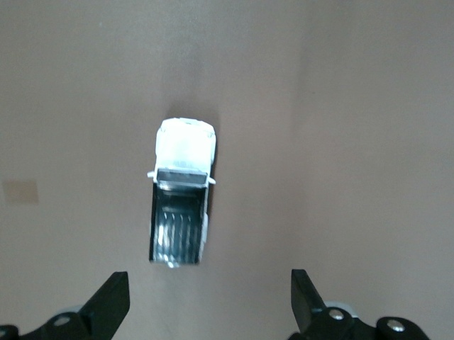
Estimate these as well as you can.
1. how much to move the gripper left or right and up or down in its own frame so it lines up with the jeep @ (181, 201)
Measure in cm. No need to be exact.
You'd move 3cm to the left and 3cm up.
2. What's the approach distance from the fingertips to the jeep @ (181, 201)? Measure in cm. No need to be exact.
6cm.
